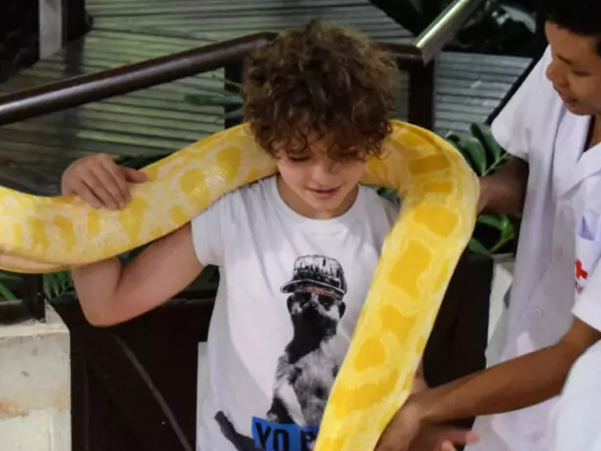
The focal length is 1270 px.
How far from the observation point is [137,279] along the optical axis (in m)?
2.11

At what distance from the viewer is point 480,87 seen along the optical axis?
5.49 metres

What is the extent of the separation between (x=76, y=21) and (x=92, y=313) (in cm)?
390

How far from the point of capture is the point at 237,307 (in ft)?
6.82

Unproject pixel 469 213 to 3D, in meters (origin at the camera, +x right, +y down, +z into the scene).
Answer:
(0.29, -0.02, 2.19)

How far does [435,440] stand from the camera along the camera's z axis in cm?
210

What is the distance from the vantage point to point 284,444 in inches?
81.7

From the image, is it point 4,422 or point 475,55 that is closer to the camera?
point 4,422

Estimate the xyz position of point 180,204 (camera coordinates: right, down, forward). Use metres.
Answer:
(-0.20, -0.04, 2.10)

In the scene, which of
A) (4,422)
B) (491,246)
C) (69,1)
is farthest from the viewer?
(69,1)

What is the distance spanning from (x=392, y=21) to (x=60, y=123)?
179 cm

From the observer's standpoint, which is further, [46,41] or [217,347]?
[46,41]

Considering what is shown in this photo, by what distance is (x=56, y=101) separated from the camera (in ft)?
8.63

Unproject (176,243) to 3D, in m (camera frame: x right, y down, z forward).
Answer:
(-0.21, 0.03, 2.11)

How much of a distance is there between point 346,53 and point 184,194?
0.37 m

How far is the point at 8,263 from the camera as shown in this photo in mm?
2091

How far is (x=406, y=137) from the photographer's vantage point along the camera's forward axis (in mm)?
2251

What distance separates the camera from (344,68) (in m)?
1.94

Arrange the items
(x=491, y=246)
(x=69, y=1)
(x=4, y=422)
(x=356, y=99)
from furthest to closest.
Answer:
(x=69, y=1) → (x=491, y=246) → (x=4, y=422) → (x=356, y=99)

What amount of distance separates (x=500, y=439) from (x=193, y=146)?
76cm

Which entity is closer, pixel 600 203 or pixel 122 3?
pixel 600 203

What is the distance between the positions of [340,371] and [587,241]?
458mm

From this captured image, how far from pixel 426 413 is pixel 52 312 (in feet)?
3.09
